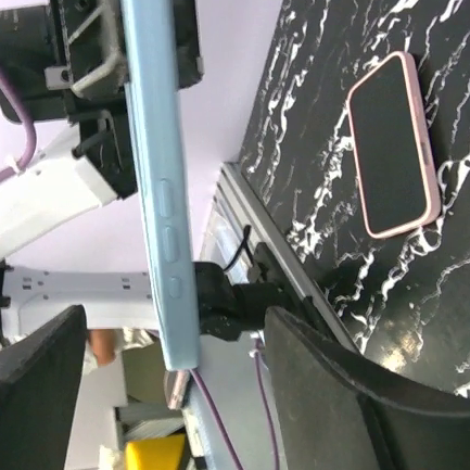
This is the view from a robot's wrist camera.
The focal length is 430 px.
Could you tell me how far to the left or right the light blue case near column 148, row 12 is from the fingers? Report lengths in millimeters. 7 millimetres left
How much space is there between your fingertips and the phone near column 396, row 174? Report lengths in millimeters. Roughly 294 millimetres
Tell me how far into the scene the light blue case near column 148, row 12 sits, measured from the camera. Report lengths in millimeters. Roughly 112 millimetres
